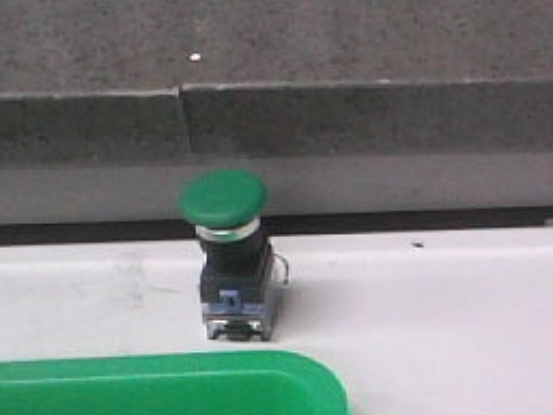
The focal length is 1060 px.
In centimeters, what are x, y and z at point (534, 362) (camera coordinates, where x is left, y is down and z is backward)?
(-11.7, 7.1, -47.3)

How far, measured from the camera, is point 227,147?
531mm

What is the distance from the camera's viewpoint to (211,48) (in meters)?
0.543

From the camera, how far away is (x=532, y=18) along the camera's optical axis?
21.18 inches

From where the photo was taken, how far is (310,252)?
556mm

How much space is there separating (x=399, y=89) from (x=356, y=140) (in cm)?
3.7

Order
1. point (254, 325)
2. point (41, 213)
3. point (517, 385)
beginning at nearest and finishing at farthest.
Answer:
1. point (517, 385)
2. point (254, 325)
3. point (41, 213)

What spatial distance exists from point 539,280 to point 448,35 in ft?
0.434

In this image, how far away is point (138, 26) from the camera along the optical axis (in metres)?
0.566

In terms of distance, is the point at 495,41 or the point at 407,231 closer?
the point at 495,41

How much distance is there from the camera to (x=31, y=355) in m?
0.519

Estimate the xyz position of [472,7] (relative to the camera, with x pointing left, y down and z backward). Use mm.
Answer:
(-103, -106, -552)

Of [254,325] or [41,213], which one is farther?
[41,213]

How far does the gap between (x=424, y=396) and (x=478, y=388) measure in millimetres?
24

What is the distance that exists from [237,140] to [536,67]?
0.150 meters

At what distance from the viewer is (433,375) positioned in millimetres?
475

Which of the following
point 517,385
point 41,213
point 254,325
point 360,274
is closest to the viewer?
point 517,385

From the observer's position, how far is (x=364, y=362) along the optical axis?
0.487 meters

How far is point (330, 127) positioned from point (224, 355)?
0.128 m

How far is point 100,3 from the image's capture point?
0.592 meters

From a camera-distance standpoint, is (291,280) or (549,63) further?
(291,280)

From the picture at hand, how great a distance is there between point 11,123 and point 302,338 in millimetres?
172

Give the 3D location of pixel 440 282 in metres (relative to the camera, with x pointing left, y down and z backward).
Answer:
(-0.081, 0.038, -0.524)
